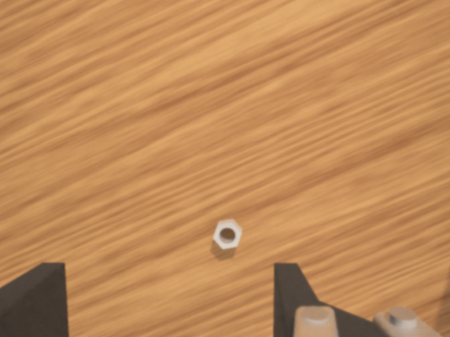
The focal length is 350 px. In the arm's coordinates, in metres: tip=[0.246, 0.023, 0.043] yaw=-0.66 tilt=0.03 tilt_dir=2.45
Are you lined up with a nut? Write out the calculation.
Nut: at (224, 241)
Spot straight below the gripper: (201, 239)
Offset right in the picture: about 0.010 m
Offset up in the picture: about 0.000 m
Picture right, in the arm's axes = (cos(yaw), sin(yaw)) = (cos(-0.66), sin(-0.66)) = (0.790, -0.613)
Picture up, in the arm's axes = (-sin(yaw), cos(yaw)) = (0.613, 0.790)
Move = offset right * picture right + offset up * picture up = 0.010 * (0.790, -0.613) + 0.000 * (0.613, 0.790) = (0.008, -0.006) m
New position = tip + move = (0.246, 0.023) + (0.008, -0.006) = (0.254, 0.017) m
Length of the move = sqrt(0.008^2 + (-0.006)^2) = 0.010 m
Lined up (within 0.02 m)? 0.010 < 0.02, so yes
